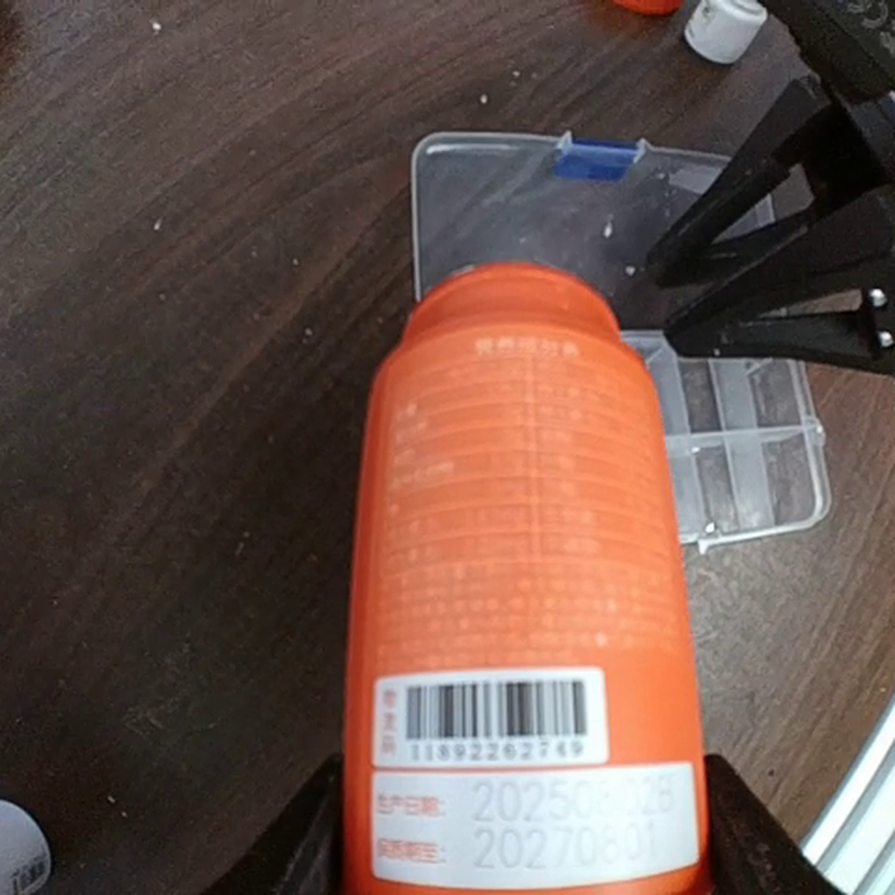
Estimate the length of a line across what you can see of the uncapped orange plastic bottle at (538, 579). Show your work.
Physical size ≈ 4.5 cm
Edge pixels: (351, 579), (683, 579)
Size in pixels = 683 − 351 = 332 px
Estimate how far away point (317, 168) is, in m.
0.196
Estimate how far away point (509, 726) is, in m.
0.064
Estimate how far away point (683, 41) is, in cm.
24.8
